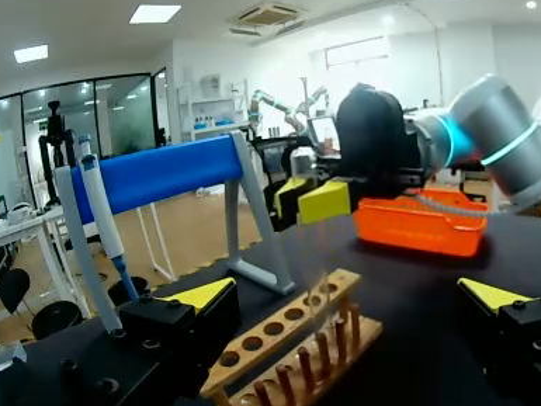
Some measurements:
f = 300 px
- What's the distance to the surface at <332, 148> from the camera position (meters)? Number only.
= 2.09
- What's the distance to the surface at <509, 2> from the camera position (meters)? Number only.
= 2.34
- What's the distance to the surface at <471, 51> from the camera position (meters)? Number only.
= 3.65
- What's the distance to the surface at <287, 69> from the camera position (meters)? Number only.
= 5.68
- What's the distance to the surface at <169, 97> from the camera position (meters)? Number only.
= 4.82
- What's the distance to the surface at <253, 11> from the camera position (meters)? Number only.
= 3.53
